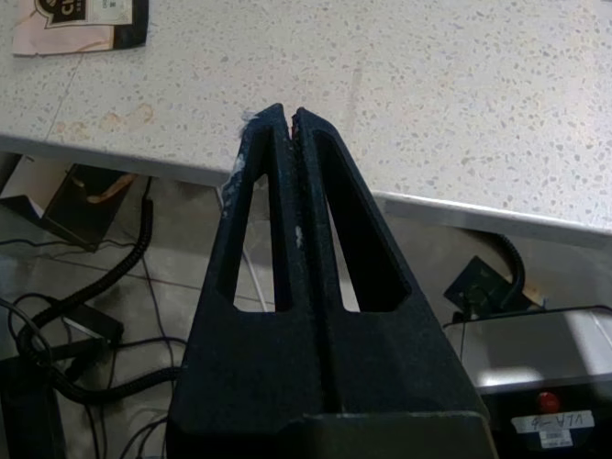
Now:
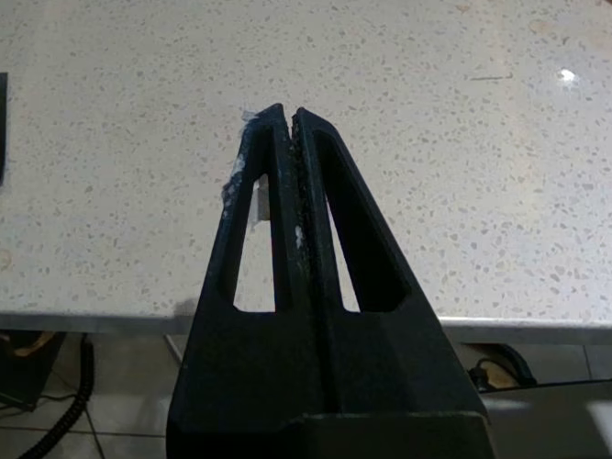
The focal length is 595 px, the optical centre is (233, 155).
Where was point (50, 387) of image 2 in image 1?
[112, 234]
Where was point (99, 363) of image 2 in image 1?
[157, 219]
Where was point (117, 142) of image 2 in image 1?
[253, 19]
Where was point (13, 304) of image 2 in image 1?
[154, 151]
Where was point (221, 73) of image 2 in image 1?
out of view
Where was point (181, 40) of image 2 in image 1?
out of view
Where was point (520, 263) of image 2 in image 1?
out of view
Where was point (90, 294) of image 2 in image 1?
[222, 152]
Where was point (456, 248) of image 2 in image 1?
[558, 156]
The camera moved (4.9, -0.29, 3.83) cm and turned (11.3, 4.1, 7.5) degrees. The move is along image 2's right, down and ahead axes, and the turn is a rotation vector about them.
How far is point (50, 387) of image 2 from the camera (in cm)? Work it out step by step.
Match in image 1: (112, 234)
Lens distortion: small
Corrected for the turn = (112, 234) rotated by (-11.3, -4.1, -7.5) degrees = (80, 380)
Disparity in x = 80 - 50 = 30 px
Pixels from centre = 80 - 233 = -153 px
Depth = (focal length * move right - pixels from centre * move ahead) / disparity = (595 * 4.9 - (-153) * 3.83) / 30 = (2915.5 - (-585.99)) / 30 = 3501.49 / 30 = 116.7 cm
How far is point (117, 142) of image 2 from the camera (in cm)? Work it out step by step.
Match in image 1: (253, 19)
Lens distortion: small
Corrected for the turn = (253, 19) rotated by (-11.3, -4.1, -7.5) degrees = (200, 140)
Disparity in x = 200 - 117 = 83 px
Pixels from centre = 200 - 233 = -33 px
Depth = (focal length * move right - pixels from centre * move ahead) / disparity = (595 * 4.9 - (-33) * 3.83) / 83 = (2915.5 - (-126.39)) / 83 = 3041.89 / 83 = 36.6 cm
